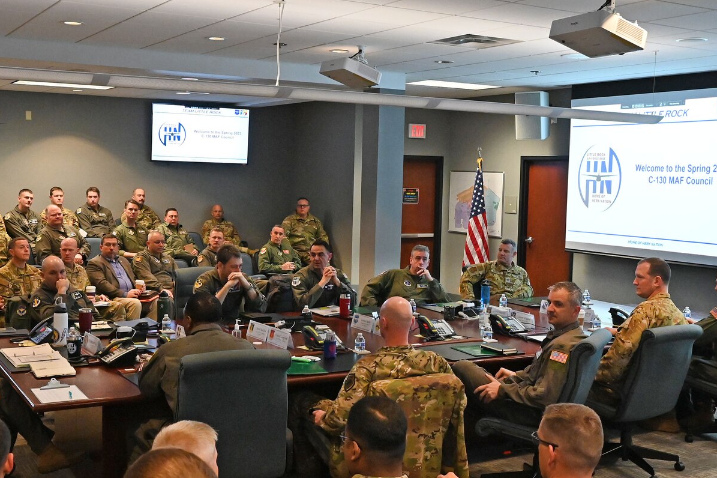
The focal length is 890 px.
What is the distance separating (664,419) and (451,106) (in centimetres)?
288

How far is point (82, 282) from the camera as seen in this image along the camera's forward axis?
7357 millimetres

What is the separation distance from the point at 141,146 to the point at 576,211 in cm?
642

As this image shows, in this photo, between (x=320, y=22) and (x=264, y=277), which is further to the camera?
(x=264, y=277)

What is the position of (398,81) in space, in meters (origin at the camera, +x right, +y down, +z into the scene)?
(0.46, -1.81, 10.33)

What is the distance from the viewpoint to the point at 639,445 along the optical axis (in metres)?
5.93

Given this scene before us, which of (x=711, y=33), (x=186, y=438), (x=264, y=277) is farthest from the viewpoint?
(x=264, y=277)

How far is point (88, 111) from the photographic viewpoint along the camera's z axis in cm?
1291

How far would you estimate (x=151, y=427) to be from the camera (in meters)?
4.28

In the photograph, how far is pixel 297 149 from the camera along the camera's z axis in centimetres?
1431

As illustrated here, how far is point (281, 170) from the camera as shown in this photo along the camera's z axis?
566 inches

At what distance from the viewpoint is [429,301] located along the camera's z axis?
7.59 m

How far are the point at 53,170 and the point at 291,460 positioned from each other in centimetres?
916

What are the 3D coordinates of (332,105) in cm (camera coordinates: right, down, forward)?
(-39, -195, 1313)

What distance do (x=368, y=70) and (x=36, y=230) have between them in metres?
6.77

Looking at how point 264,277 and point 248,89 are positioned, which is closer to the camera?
point 248,89

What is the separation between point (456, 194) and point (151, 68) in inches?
223

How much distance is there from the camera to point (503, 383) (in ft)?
16.3

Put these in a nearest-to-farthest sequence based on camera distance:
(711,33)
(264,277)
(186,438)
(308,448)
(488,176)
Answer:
(186,438) → (308,448) → (711,33) → (264,277) → (488,176)

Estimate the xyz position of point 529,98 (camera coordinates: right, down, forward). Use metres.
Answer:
(2.18, -1.78, 11.34)

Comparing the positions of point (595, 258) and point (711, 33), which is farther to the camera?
point (595, 258)

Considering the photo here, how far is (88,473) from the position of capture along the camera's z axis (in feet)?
16.8

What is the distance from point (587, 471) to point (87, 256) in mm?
10068
